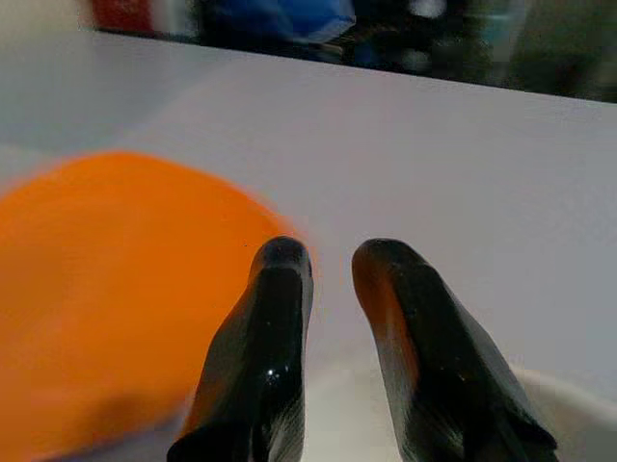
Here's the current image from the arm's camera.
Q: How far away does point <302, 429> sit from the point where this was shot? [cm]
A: 6.8 cm
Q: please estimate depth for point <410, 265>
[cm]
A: 8.1 cm
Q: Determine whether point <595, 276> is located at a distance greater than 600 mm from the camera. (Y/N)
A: N
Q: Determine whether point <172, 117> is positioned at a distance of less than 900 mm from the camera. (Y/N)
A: Y
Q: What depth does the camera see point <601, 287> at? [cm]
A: 24.3 cm
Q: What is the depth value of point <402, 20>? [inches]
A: 33.1 in
